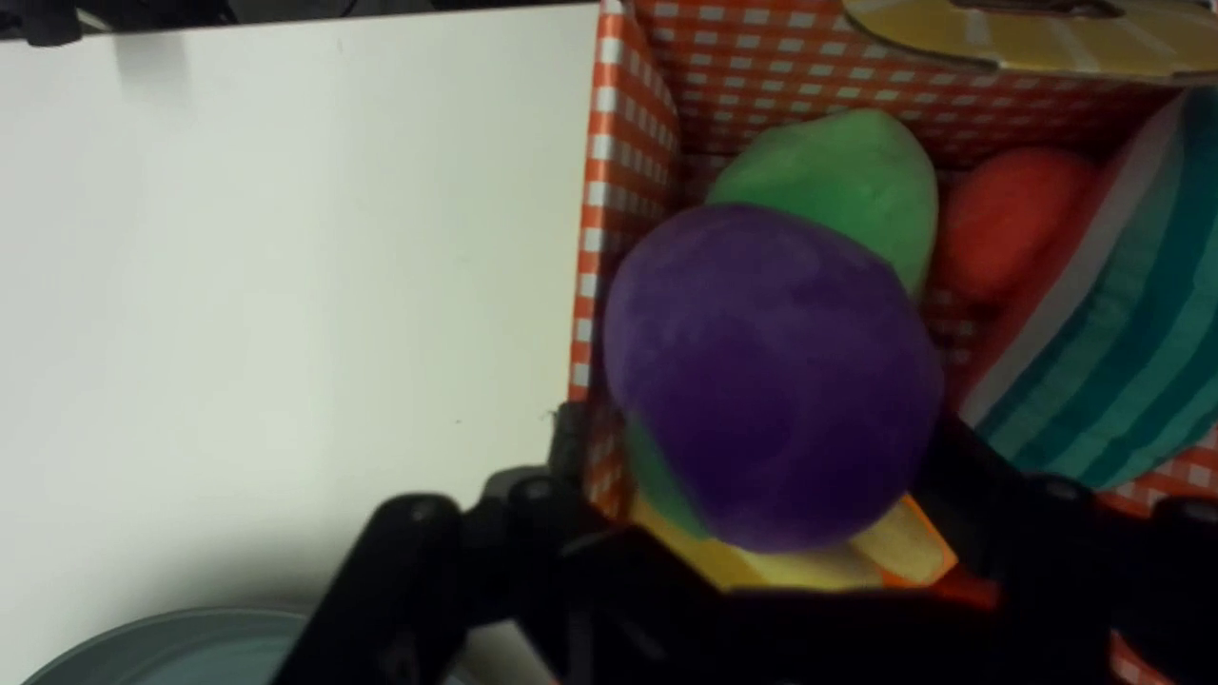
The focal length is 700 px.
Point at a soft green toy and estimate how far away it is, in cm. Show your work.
Location: (839, 169)
Endpoints: (755, 139), (935, 221)
Apparent size = sqrt((935 - 755)**2 + (221 - 139)**2) = 198 px
Physical size ~ 5.5 cm
Depth = focal length * physical size / apparent size = 700 * 5.5 / 198 = 19.4 cm
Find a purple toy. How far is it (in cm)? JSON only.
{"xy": [772, 360], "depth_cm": 13.0}
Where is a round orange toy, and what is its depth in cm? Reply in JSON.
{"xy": [1012, 201], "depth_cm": 20.0}
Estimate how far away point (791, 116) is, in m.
0.209
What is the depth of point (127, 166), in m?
0.264
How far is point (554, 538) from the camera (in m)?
0.106
